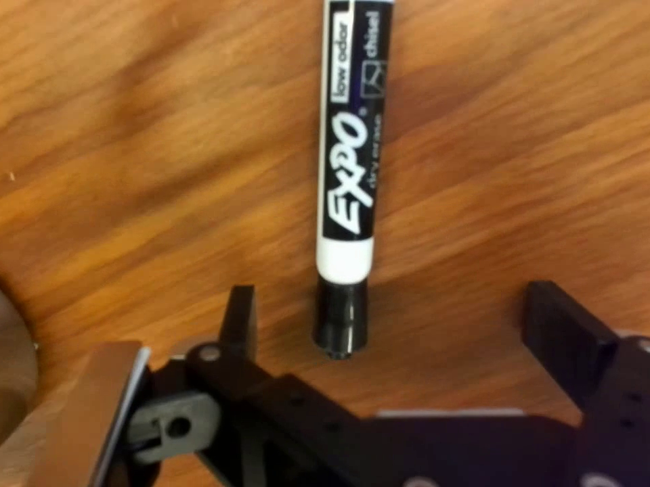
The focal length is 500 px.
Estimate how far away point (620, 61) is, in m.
0.141
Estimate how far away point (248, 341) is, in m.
0.136
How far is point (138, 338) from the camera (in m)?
0.190
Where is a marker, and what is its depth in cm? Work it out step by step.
Location: (355, 42)
Endpoints: (318, 178), (377, 180)
Span in pixels = sqrt((377 - 318)**2 + (180 - 178)**2) = 59 px
Actual span ~ 1.7 cm
Depth = focal length * actual span / span in pixels = 500 * 1.7 / 59 = 14.4 cm
